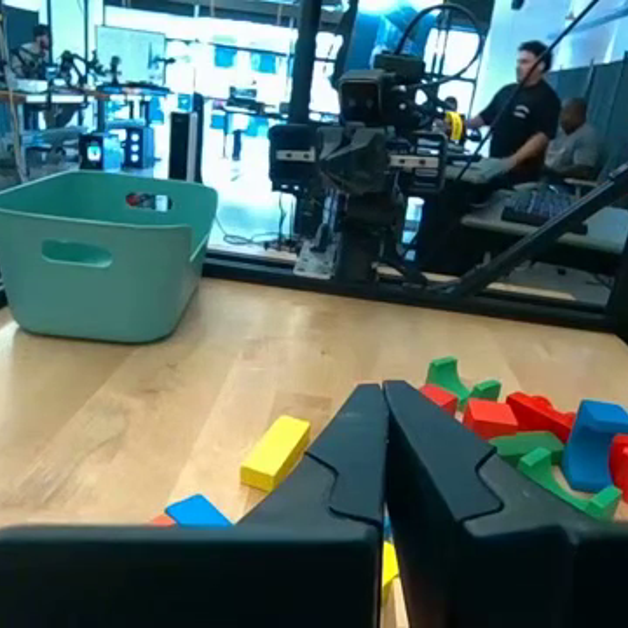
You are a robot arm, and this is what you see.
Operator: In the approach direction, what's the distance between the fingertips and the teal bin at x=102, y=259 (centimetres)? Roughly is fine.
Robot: 39 centimetres.
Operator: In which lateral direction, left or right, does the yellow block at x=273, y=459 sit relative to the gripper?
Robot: Left.
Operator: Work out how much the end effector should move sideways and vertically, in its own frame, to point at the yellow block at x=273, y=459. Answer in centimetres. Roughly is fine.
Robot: Left 5 centimetres and down 16 centimetres.
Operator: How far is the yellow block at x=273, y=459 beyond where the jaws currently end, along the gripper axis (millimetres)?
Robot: 224 millimetres.
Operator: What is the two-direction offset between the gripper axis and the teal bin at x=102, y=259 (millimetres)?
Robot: Left 210 millimetres and down 64 millimetres.
